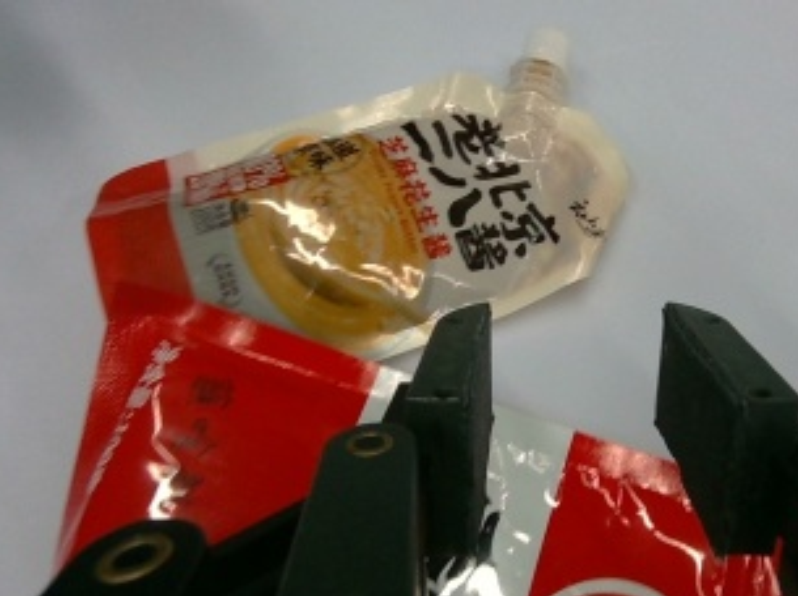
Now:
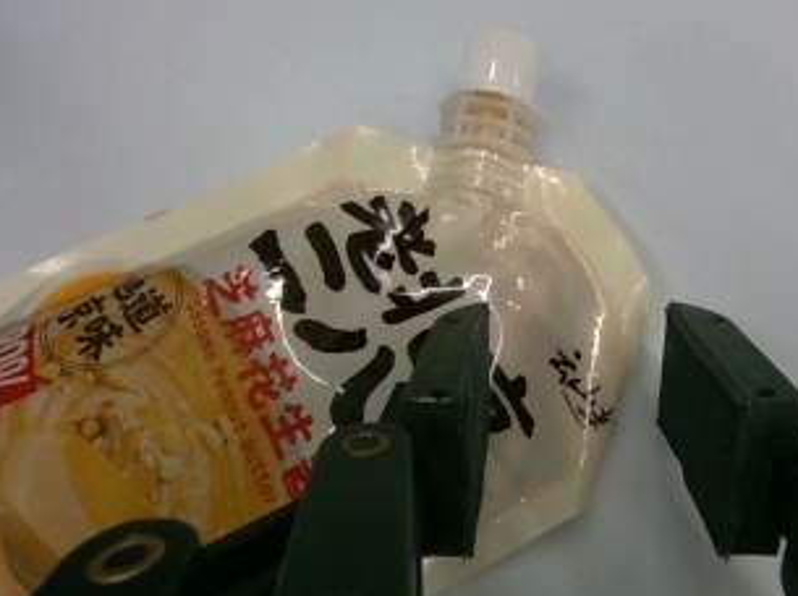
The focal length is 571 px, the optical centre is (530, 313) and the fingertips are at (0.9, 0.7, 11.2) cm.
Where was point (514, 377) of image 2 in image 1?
[547, 216]
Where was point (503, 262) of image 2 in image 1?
[543, 156]
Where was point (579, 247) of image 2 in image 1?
[589, 150]
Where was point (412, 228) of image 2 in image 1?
[490, 133]
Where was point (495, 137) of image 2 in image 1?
[543, 85]
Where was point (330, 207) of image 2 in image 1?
[445, 114]
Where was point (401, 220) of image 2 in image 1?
[484, 129]
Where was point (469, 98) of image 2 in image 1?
[529, 63]
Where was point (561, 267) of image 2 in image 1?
[578, 160]
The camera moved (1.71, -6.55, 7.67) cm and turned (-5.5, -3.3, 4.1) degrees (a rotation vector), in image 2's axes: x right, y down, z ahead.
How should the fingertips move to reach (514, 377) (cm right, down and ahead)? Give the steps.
In image 1: (547, 216)
Lens distortion: small
With the camera's turn undone = (547, 216) rotated by (5.5, 3.3, -4.1) degrees = (572, 156)
Disparity in y = 156 − 377 = -221 px
Pixels from centre = 156 − 313 = -157 px
Depth = (focal length × move down − pixels from centre × move ahead) / disparity = (571 × (-6.55) − (-157) × 7.67) / (-221) = (-3740.05 − (-1204.19)) / (-221) = -2535.86 / (-221) = 11.5 cm
Right of the camera = (x − centre x) × depth / focal length = (514 − 530) × 11.5 / 571 = -0.3 cm
Down from the camera = (y − centre y) × depth / focal length = (377 − 313) × 11.5 / 571 = 1.3 cm
Offset = (right, down, depth) − fingertips = (-0.3, 1.3, 11.5) − (0.9, 0.7, 11.2) = (-1.2, 0.6, 0.3) cm
Between the fingers? yes
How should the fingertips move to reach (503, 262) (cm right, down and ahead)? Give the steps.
In image 1: (543, 156)
Lens distortion: small
With the camera's turn undone = (543, 156) rotated by (5.5, 3.3, -4.1) degrees = (563, 93)
Disparity in y = 93 − 262 = -169 px
Pixels from centre = 93 − 313 = -220 px
Depth = (focal length × move down − pixels from centre × move ahead) / disparity = (571 × (-6.55) − (-220) × 7.67) / (-169) = (-3740.05 − (-1687.4)) / (-169) = -2052.65 / (-169) = 12.1 cm
Right of the camera = (x − centre x) × depth / focal length = (503 − 530) × 12.1 / 571 = -0.6 cm
Down from the camera = (y − centre y) × depth / focal length = (262 − 313) × 12.1 / 571 = -1.1 cm
Offset = (right, down, depth) − fingertips = (-0.6, -1.1, 12.1) − (0.9, 0.7, 11.2) = (-1.5, -1.8, 0.9) cm
Between the fingers? maybe
